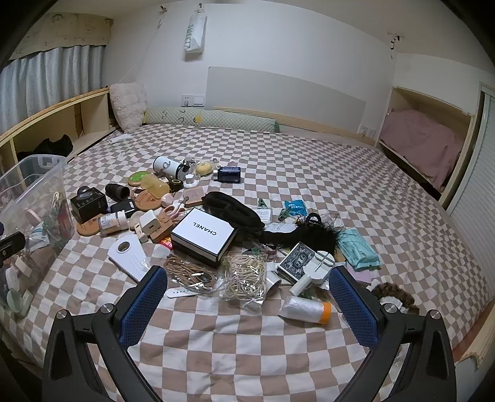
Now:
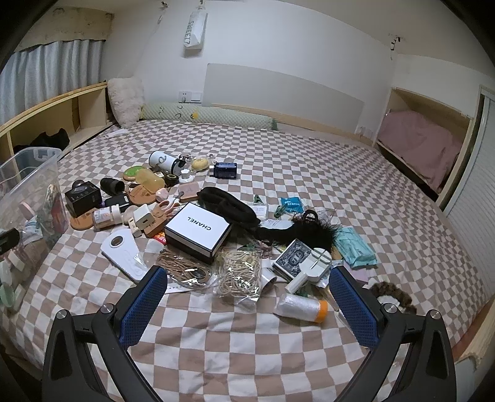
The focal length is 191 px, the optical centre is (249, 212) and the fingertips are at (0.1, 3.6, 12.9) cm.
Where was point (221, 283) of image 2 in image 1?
[228, 286]
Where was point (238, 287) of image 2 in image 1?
[244, 291]
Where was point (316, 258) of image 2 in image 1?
[320, 261]
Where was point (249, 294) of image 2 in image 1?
[255, 297]
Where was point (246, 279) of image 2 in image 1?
[251, 282]
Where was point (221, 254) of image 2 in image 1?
[227, 258]
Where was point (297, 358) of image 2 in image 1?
[302, 358]
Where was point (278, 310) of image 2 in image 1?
[283, 312]
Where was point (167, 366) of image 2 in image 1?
[175, 368]
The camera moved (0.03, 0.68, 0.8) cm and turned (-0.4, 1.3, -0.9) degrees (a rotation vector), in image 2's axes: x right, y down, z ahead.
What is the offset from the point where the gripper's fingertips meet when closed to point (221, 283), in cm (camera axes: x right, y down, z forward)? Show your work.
Same point in image 1: (228, 286)
Lens distortion: small
With the camera's turn undone = (228, 286) rotated by (0.4, -1.3, 0.9) degrees = (223, 284)
Shift in x = 223 - 221 = 2 px, too small to triangulate
Depth ≈ 30.2 cm
Right of the camera ≈ -4.5 cm
Down from the camera ≈ 11.8 cm
From the fingertips = (right, down, depth) - fingertips = (-4.5, 11.8, 30.2) - (0.1, 3.6, 12.9) = (-4.6, 8.2, 17.3) cm
Between the fingers? no
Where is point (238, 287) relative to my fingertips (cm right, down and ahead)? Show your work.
Same point in image 1: (244, 291)
Lens distortion: small
With the camera's turn undone = (244, 291) rotated by (0.4, -1.3, 0.9) degrees = (238, 289)
Shift in y = 289 - 287 = 2 px, too small to triangulate
Depth ≈ 29.2 cm
Right of the camera ≈ -1.7 cm
Down from the camera ≈ 12.2 cm
From the fingertips = (right, down, depth) - fingertips = (-1.7, 12.2, 29.2) - (0.1, 3.6, 12.9) = (-1.8, 8.6, 16.3) cm
Between the fingers? no
